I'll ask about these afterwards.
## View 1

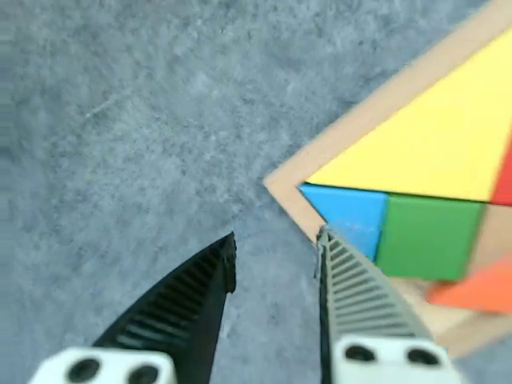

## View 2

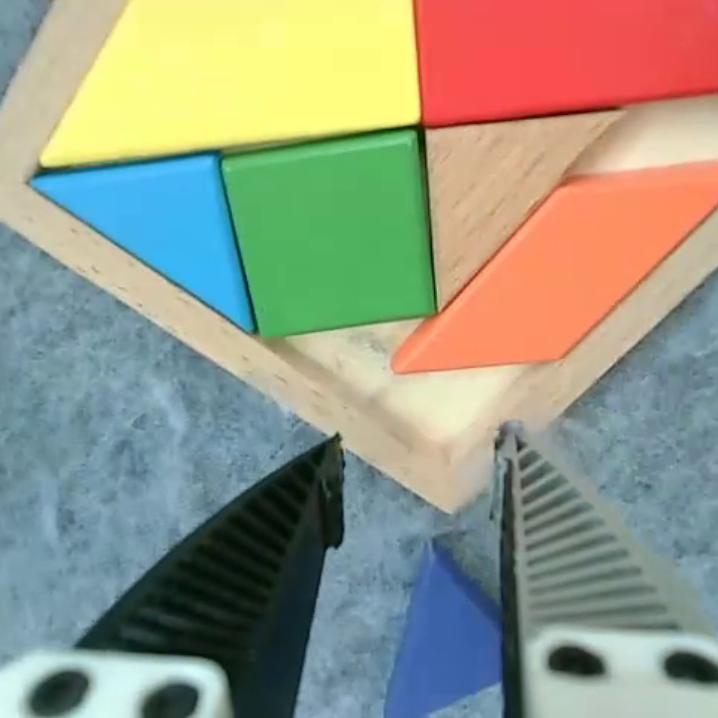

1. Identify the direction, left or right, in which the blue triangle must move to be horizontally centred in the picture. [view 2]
right
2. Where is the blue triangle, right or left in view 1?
right
